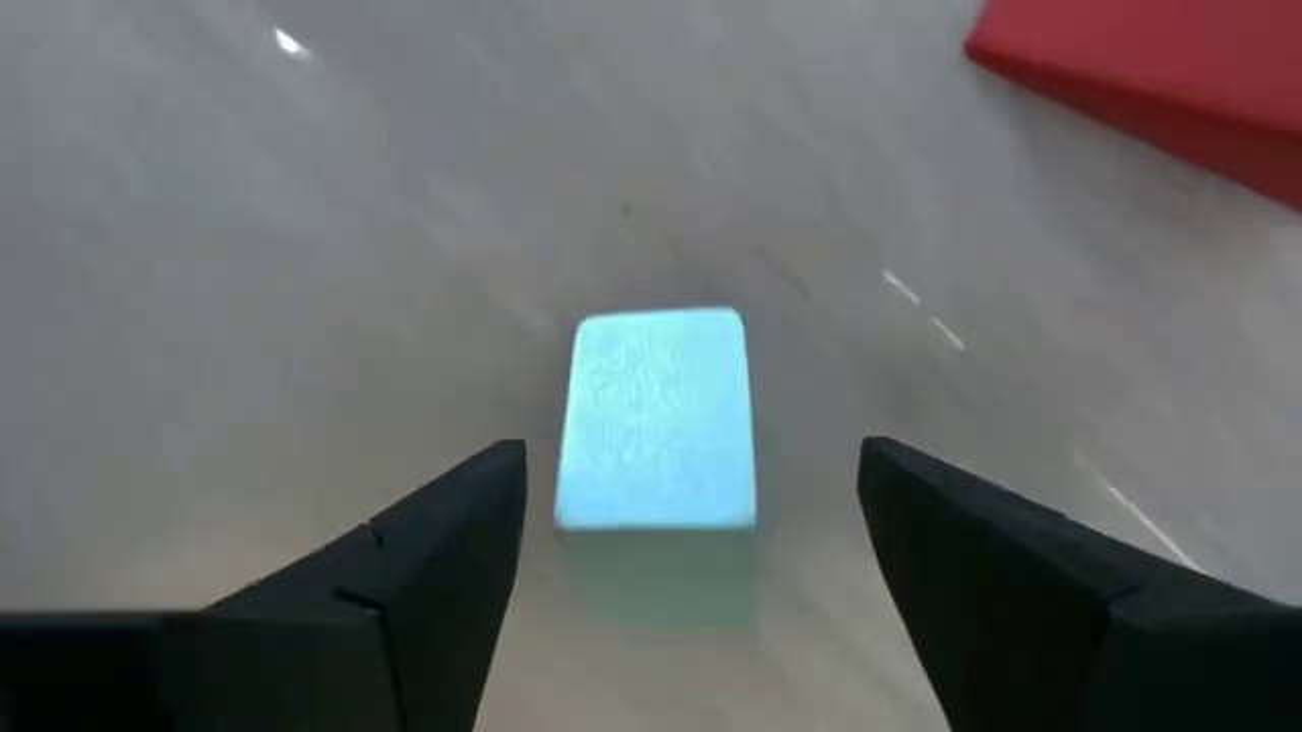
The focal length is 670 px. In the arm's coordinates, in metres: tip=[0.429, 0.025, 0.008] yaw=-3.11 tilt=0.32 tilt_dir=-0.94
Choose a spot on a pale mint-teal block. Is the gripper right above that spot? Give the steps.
Pale mint-teal block: at (660, 415)
Going straight down, the gripper lands at: (711, 472)
Offset right in the picture ≈ -0.009 m
Offset up in the picture ≈ 0.008 m
Picture right, in the arm's axes = (cos(yaw), sin(yaw)) = (cos(-3.11), sin(-3.11)) = (-1.000, -0.032)
Picture up, in the arm's axes = (-sin(yaw), cos(yaw)) = (0.032, -1.000)
Move = offset right * picture right + offset up * picture up = -0.009 * (-1.000, -0.032) + 0.008 * (0.032, -1.000) = (0.009, -0.008) m
Target = tip + move = (0.429, 0.025) + (0.009, -0.008) = (0.438, 0.017) m
Length of the move = sqrt(0.009^2 + (-0.008)^2) = 0.012 m
Lined up (within 0.02 m)? 0.012 < 0.02, so yes
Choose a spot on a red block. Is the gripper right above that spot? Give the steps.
Red block: at (1160, 82)
Going straight down, the gripper lands at: (711, 472)
Offset right in the picture ≈ 0.065 m
Offset up in the picture ≈ 0.061 m
Picture right, in the arm's axes = (cos(yaw), sin(yaw)) = (cos(-3.11), sin(-3.11)) = (-1.000, -0.032)
Picture up, in the arm's axes = (-sin(yaw), cos(yaw)) = (0.032, -1.000)
Move = offset right * picture right + offset up * picture up = 0.065 * (-1.000, -0.032) + 0.061 * (0.032, -1.000) = (-0.063, -0.063) m
Target = tip + move = (0.429, 0.025) + (-0.063, -0.063) = (0.366, -0.038) m
Length of the move = sqrt((-0.063)^2 + (-0.063)^2) = 0.089 m
Lined up (within 0.02 m)? 0.089 >= 0.02, so no
